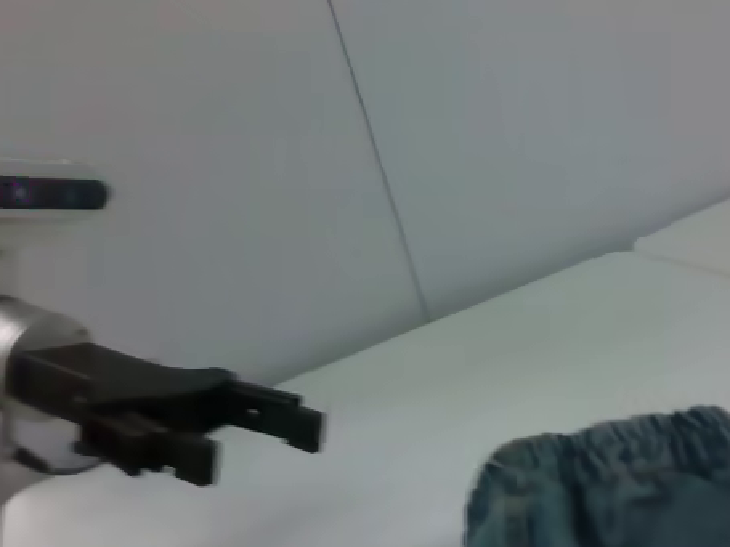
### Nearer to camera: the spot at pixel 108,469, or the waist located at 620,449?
the waist located at 620,449

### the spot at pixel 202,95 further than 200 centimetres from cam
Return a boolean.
false

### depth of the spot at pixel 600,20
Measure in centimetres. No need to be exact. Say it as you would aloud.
eighty-seven centimetres

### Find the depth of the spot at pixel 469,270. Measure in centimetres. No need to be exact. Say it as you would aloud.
ninety centimetres

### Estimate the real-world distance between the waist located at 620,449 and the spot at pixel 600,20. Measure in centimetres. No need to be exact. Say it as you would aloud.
fifty-five centimetres

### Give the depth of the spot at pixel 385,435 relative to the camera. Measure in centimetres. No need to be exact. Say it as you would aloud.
sixty-nine centimetres

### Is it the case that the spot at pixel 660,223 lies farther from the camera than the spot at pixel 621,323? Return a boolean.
true

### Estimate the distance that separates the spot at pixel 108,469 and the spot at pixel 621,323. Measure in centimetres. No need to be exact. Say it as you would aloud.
forty-three centimetres

